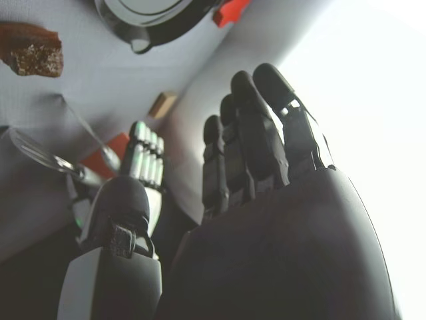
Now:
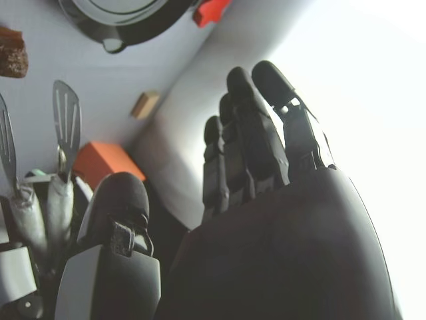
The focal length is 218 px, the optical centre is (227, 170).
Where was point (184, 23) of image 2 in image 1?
[205, 23]
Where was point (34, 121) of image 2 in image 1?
[61, 120]
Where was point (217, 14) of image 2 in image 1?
[237, 14]
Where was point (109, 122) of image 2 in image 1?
[128, 121]
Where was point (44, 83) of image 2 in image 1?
[73, 83]
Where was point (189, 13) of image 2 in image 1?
[210, 14]
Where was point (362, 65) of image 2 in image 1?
[380, 63]
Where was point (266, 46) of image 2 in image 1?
[283, 46]
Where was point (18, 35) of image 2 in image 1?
[55, 36]
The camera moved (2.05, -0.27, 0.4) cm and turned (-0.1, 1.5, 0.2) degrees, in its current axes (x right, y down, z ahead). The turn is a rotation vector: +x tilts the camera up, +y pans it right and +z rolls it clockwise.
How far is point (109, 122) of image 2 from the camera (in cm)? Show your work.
Same point in image 1: (128, 121)
Lens distortion: small
Without the rotation = (128, 121) rotated by (0.1, -1.5, -0.2) degrees = (121, 120)
Parallax in x = 121 - 109 = 12 px
Pixels from centre = 121 - 227 = -106 px
Depth = (focal length · move right - pixels from centre · move ahead) / parallax = (218 · 2.05 - (-106) · 0.4) / 12 = (446.9 - (-42.4)) / 12 = 489.3 / 12 = 40.8 cm
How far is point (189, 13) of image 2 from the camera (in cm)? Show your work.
Same point in image 1: (210, 14)
Lens distortion: small
Without the rotation = (210, 14) rotated by (0.1, -1.5, -0.2) degrees = (204, 13)
Parallax in x = 204 - 189 = 15 px
Pixels from centre = 204 - 227 = -23 px
Depth = (focal length · move right - pixels from centre · move ahead) / parallax = (218 · 2.05 - (-23) · 0.4) / 15 = (446.9 - (-9.2)) / 15 = 456.1 / 15 = 30.4 cm
